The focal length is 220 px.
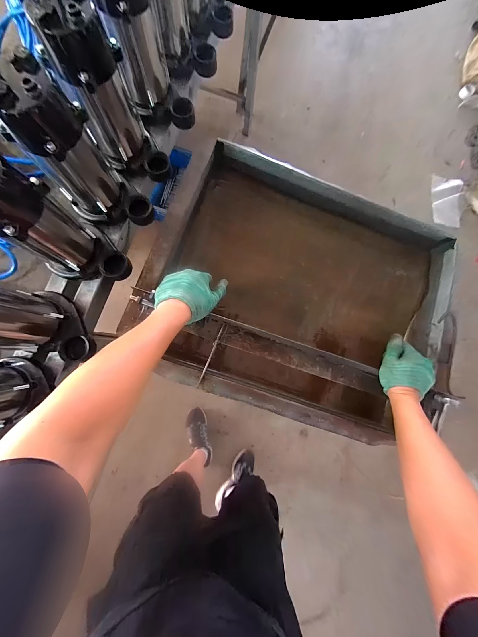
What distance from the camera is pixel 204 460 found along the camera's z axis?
3.481 feet

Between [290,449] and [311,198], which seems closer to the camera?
[311,198]

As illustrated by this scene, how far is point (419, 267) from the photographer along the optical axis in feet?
2.182

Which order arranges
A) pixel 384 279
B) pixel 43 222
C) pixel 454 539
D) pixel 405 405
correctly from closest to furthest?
pixel 454 539
pixel 43 222
pixel 405 405
pixel 384 279

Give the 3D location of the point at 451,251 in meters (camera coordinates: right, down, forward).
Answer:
(0.589, -0.184, 0.617)

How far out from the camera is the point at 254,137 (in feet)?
5.271

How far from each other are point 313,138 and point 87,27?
171.4cm

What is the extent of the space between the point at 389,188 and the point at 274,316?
159.1 cm

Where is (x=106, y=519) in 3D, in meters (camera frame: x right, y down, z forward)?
(-0.641, 0.973, 1.079)

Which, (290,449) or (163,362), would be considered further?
(290,449)

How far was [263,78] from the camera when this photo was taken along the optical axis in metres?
1.637

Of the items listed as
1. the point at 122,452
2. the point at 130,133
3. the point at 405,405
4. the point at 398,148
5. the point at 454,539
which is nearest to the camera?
the point at 454,539

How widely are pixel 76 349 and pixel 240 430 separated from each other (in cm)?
106.8

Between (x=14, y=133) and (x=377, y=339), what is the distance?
90.5 cm

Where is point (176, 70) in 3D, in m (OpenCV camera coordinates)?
(-0.155, -0.611, 0.550)

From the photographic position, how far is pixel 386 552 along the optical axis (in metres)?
1.067

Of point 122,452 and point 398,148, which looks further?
point 398,148

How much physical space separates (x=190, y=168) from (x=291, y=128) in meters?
1.552

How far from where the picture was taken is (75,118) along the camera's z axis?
327mm

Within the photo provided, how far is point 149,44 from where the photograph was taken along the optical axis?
1.409ft

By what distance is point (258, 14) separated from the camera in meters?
1.046

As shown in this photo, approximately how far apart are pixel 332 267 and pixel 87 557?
5.306 feet

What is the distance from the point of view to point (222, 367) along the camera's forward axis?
619mm
